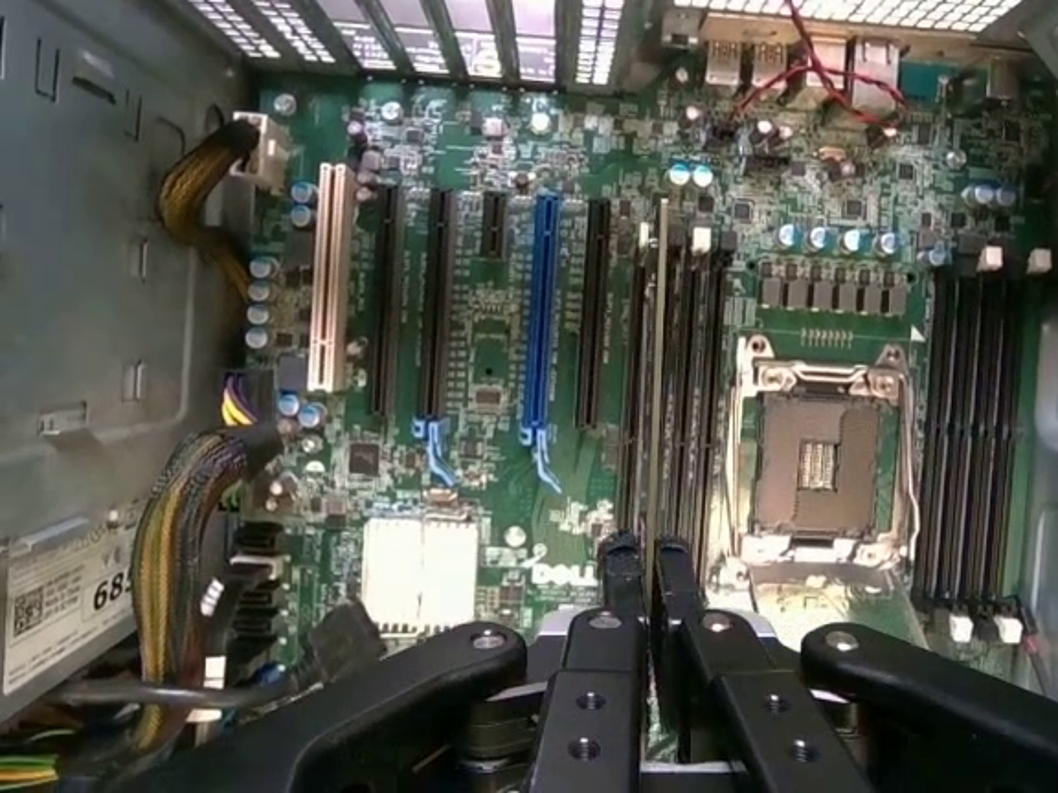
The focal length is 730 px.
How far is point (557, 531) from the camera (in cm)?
29.2
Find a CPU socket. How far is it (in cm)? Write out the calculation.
Location: (825, 452)
Edges: (819, 562), (825, 364)
Apparent size = √((825 − 819)² + (562 − 364)²) = 198 px
True size ≈ 8.1 cm
Distance from the camera = focal length × true size ÷ apparent size = 730 × 8.1 ÷ 198 = 29.9 cm
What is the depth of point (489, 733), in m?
0.097
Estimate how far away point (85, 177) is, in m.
0.194
